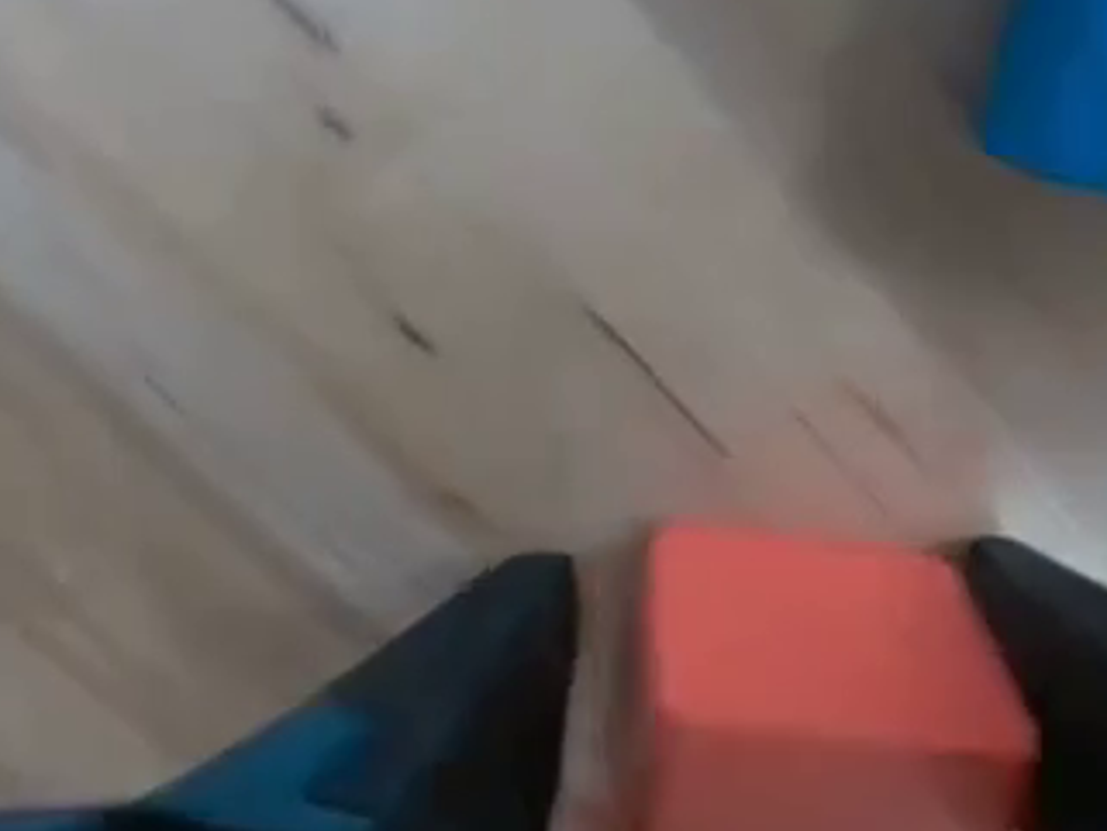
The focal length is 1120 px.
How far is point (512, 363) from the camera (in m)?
0.100
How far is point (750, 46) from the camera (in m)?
0.091
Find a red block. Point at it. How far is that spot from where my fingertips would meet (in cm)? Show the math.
Where the fingertips would meet: pixel (785, 581), depth ~ 10.9 cm
Red block: pixel (812, 701), depth ~ 8.5 cm
Ahead = object depth - fingertip depth = 8.5 - 10.9 = -2.4 cm
Right of the fingertips ~ 0.0 cm
Down from the fingertips ~ 0.5 cm
Distance = sqrt(ahead**2 + right**2 + down**2) = sqrt((-2.4)**2 + 0.0**2 + 0.5**2) = 2.5 cm
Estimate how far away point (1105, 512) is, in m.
0.109
